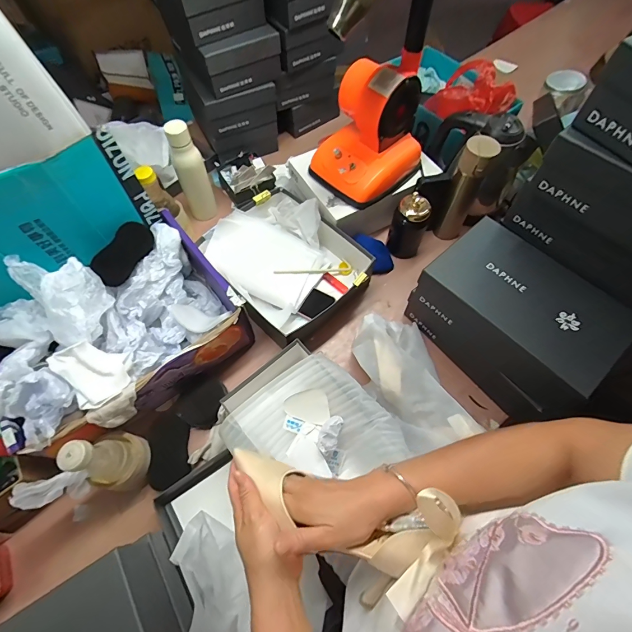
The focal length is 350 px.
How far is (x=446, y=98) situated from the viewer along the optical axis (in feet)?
2.727

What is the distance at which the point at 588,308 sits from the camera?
56.3 centimetres

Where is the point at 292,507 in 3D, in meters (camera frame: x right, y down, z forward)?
(-0.026, 0.208, 0.382)

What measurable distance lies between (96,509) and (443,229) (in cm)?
92.2

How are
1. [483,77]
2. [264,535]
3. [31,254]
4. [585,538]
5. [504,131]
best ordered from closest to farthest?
[585,538] < [264,535] < [31,254] < [504,131] < [483,77]

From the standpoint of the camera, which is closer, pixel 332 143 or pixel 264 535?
pixel 264 535

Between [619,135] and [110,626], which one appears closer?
[110,626]

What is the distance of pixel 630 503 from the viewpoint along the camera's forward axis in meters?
0.219

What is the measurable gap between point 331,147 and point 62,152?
0.495 metres

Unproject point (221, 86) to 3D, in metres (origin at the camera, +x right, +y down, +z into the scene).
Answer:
(-0.216, -0.523, 0.799)

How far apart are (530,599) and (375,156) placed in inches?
28.67

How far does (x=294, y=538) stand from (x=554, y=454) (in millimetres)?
260

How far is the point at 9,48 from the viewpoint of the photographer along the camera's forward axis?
0.425 metres

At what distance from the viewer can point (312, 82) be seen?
93.2cm

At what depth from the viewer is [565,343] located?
53.2cm

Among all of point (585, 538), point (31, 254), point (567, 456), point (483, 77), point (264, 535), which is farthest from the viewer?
point (483, 77)

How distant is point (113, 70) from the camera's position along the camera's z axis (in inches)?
85.24

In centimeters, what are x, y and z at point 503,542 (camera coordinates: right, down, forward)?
(13.4, 16.1, 25.0)

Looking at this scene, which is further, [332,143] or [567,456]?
[332,143]

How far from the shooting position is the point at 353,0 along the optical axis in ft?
1.571

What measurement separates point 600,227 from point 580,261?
0.077 metres

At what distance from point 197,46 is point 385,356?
2.481 ft

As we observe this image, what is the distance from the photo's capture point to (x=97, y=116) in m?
1.937
